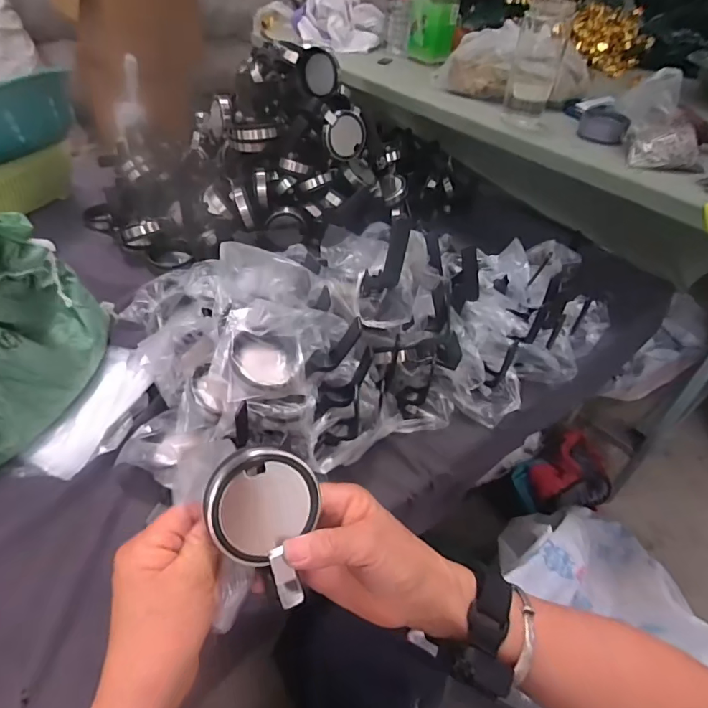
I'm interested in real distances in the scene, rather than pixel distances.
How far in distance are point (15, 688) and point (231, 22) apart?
2836 millimetres

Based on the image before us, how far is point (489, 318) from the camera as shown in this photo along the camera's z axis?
0.580 metres

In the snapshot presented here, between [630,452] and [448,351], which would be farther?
[630,452]

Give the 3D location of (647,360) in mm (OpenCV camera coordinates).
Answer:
(697, 15, 1167)

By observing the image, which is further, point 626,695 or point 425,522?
point 425,522

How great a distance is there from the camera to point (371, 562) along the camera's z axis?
29.7 cm

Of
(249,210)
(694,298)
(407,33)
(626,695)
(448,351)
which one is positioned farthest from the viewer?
(694,298)

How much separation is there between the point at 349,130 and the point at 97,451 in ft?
1.804

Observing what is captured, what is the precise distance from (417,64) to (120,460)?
96.3 cm

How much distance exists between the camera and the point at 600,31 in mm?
1082

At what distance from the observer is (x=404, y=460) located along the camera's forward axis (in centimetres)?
51.6

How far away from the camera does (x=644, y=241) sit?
81.7cm

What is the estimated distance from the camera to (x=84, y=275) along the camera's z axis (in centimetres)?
70.4

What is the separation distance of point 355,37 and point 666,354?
1.063 meters

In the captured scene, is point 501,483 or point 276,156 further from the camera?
point 501,483

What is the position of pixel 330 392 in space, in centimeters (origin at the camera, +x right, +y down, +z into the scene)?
(-2.4, 3.8, 47.6)

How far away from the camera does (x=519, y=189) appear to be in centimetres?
106.0

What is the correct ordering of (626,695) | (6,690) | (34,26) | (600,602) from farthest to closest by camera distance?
(34,26), (600,602), (6,690), (626,695)

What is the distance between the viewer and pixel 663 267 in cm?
80.1

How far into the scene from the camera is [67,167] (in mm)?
822

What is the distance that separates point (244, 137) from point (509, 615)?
0.657 meters

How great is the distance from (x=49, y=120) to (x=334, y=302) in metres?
0.558

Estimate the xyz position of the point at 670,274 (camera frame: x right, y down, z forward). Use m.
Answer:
(0.510, -0.129, 0.790)
